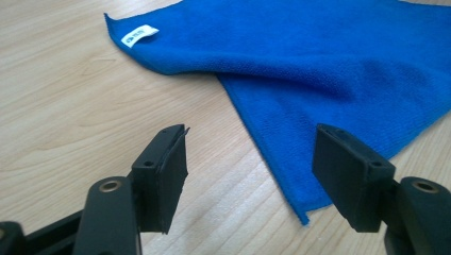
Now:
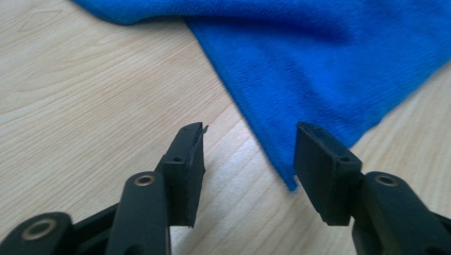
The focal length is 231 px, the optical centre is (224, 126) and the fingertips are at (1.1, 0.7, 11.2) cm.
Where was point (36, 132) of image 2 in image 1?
[94, 161]
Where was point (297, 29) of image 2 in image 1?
[309, 88]
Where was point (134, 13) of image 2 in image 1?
[177, 67]
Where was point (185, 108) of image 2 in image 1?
[215, 149]
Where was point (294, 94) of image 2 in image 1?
[306, 142]
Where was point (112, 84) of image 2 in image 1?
[155, 124]
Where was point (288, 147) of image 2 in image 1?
[301, 187]
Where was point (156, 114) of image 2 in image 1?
[192, 152]
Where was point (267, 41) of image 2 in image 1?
[284, 96]
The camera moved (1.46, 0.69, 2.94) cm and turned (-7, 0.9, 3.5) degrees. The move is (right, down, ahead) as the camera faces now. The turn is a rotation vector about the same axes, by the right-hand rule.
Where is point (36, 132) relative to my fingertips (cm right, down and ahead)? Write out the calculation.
Same point in image 1: (94, 161)
Lens distortion: small
Corrected for the turn = (94, 161) rotated by (7, -0.9, -3.5) degrees = (92, 141)
Disparity in x = 92 - 36 = 56 px
Pixels from centre = 92 - 224 = -132 px
Depth = (focal length * move right - pixels from centre * move ahead) / disparity = (231 * 1.46 - (-132) * 2.94) / 56 = (337.26 - (-388.08)) / 56 = 725.34 / 56 = 13.0 cm
Right of the camera = (x - centre x) * depth / focal length = (36 - 224) * 13.0 / 231 = -10.6 cm
Down from the camera = (y - centre y) * depth / focal length = (132 - 126) * 13.0 / 231 = 0.3 cm
From the fingertips = (right, down, depth) - fingertips = (-10.6, 0.3, 13.0) - (1.1, 0.7, 11.2) = (-11.7, -0.4, 1.8) cm
Between the fingers? no
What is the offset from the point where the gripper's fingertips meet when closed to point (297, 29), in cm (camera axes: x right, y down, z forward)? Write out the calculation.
Same point in image 1: (309, 88)
Lens distortion: small
Corrected for the turn = (309, 88) rotated by (7, -0.9, -3.5) degrees = (304, 53)
Disparity in y = 53 - 29 = 24 px
Pixels from centre = 53 - 126 = -73 px
Depth = (focal length * move down - pixels from centre * move ahead) / disparity = (231 * 0.69 - (-73) * 2.94) / 24 = (159.39 - (-214.62)) / 24 = 374.01 / 24 = 15.6 cm
Right of the camera ~ 4.9 cm
Down from the camera ~ -6.7 cm
From the fingertips = (right, down, depth) - fingertips = (4.9, -6.7, 15.6) - (1.1, 0.7, 11.2) = (3.8, -7.4, 4.4) cm
Between the fingers? no
